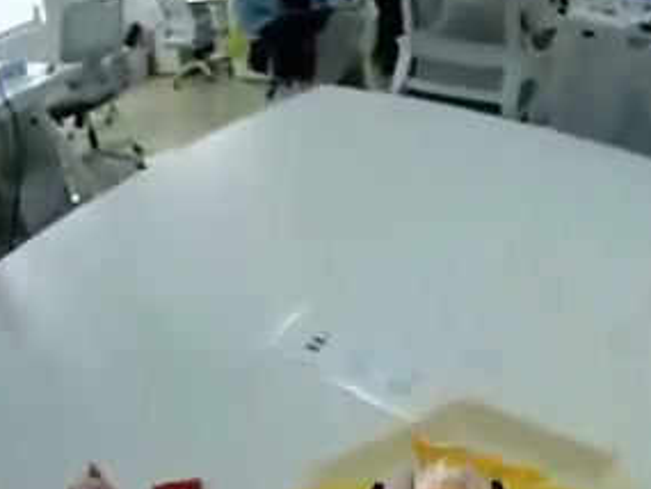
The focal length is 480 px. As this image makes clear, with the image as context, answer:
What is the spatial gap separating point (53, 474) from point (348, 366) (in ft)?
0.893

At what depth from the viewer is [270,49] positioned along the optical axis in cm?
221.3

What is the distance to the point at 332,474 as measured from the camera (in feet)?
0.925

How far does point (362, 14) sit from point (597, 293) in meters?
2.144

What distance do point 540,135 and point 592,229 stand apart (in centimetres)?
28.8

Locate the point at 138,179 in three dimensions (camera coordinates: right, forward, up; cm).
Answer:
(-30.6, 73.6, 10.3)

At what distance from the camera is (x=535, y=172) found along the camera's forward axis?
636 millimetres

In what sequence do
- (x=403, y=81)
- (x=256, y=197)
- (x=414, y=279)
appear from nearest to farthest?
(x=414, y=279) < (x=256, y=197) < (x=403, y=81)

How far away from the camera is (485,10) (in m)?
1.447

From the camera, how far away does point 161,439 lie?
0.345 metres

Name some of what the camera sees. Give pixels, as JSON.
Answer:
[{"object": "tray", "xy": [558, 433]}]

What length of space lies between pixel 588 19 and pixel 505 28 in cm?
90.6

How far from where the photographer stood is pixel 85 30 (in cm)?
247.0

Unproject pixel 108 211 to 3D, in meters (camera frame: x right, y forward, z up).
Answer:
(-0.321, 0.660, 0.048)

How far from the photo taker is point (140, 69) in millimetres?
4462

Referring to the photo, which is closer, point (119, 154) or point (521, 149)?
point (521, 149)

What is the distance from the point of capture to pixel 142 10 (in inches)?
165.62

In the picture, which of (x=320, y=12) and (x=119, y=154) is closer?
(x=320, y=12)
